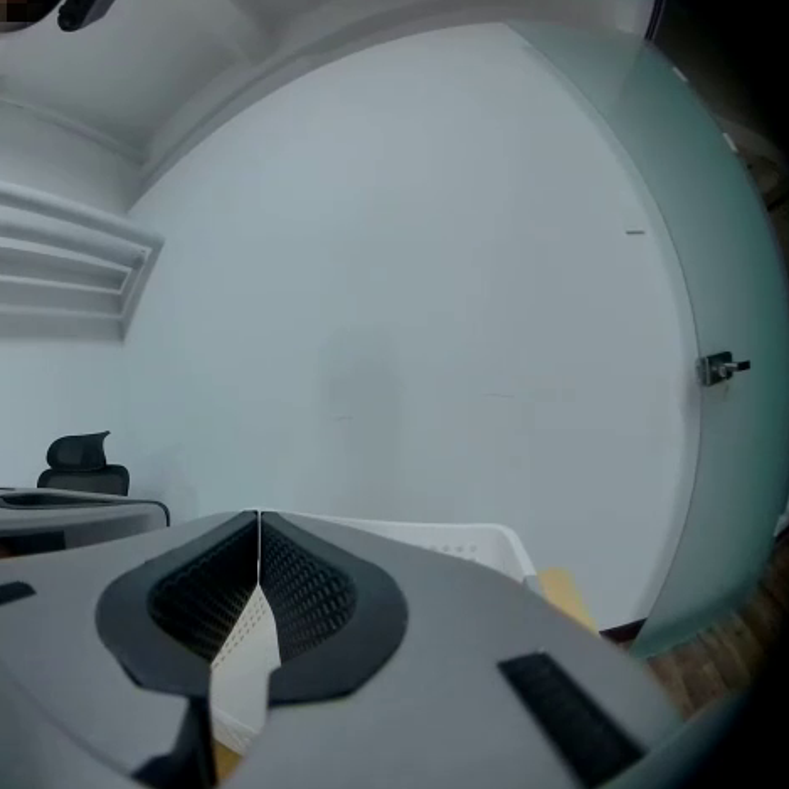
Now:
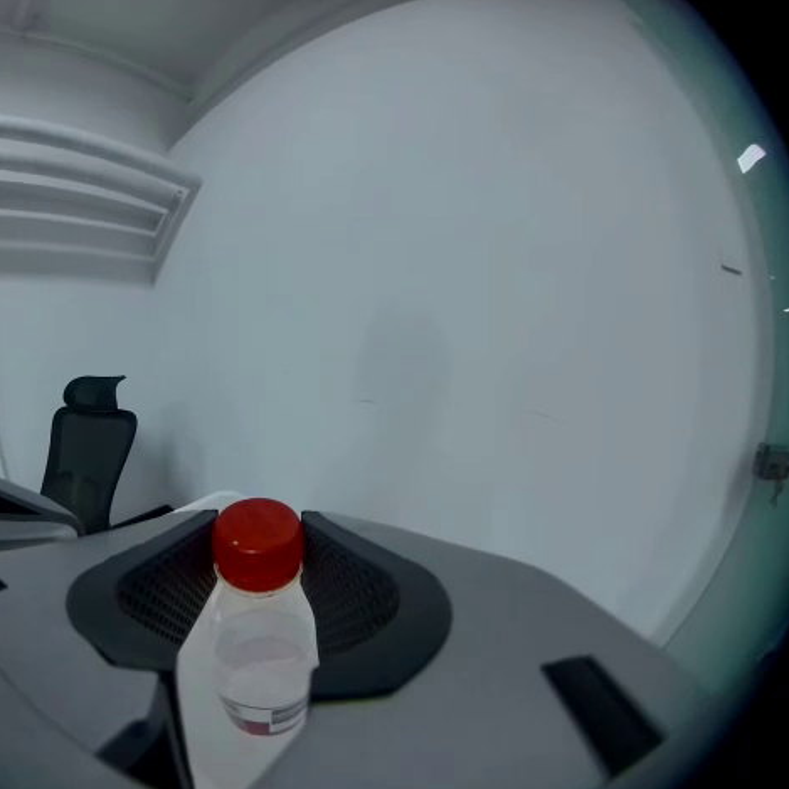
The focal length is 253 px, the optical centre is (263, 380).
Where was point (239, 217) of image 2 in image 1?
[204, 272]
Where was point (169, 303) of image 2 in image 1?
[141, 357]
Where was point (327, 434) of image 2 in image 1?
[314, 456]
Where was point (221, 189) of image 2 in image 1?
[183, 246]
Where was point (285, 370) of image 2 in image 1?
[265, 405]
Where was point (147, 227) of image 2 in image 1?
[113, 287]
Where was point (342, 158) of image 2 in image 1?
[291, 213]
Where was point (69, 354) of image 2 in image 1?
[46, 416]
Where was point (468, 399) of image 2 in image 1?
[430, 398]
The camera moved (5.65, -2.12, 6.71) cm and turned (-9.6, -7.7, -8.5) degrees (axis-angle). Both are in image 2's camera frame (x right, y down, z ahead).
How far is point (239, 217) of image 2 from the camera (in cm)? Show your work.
Same point in image 1: (204, 272)
Lens distortion: too large to triangulate
Depth ≈ 92.8 cm
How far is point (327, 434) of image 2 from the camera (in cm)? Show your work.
Same point in image 1: (314, 456)
Lens distortion: small
Corrected for the turn = (314, 456) rotated by (9.6, 7.7, 8.5) degrees = (339, 423)
Parallax in x = 339 − 327 = 12 px
Pixels from centre = 339 − 263 = 76 px
Depth = (focal length × move right − pixels from centre × move ahead) ÷ parallax = (253 × 5.65 − 76 × 6.71) ÷ 12 = (1429.45 − 509.96) ÷ 12 = 919.49 ÷ 12 = 76.6 cm
